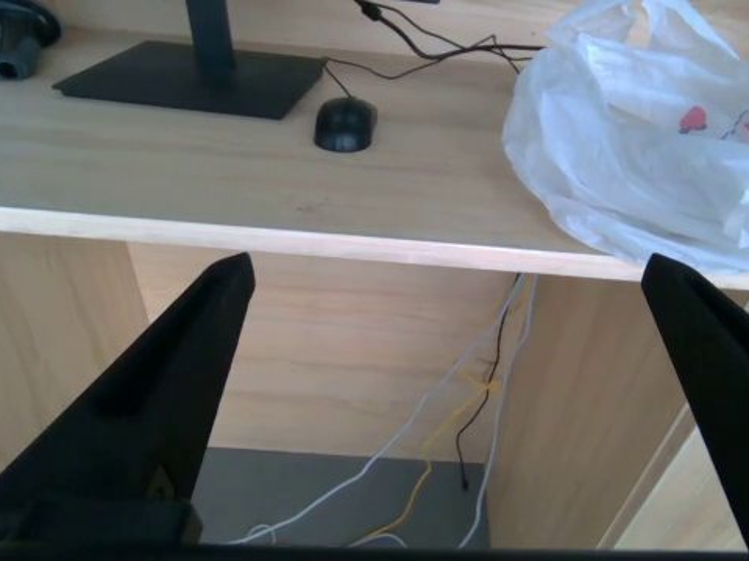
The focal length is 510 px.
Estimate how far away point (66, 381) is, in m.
0.805
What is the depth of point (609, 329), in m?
0.627
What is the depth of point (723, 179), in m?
0.251
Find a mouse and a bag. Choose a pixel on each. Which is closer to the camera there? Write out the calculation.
Mouse: pixel (347, 114), depth ≈ 46.1 cm
Bag: pixel (684, 161), depth ≈ 27.7 cm
Comparison: 27.7 < 46.1
Closer to the camera: bag
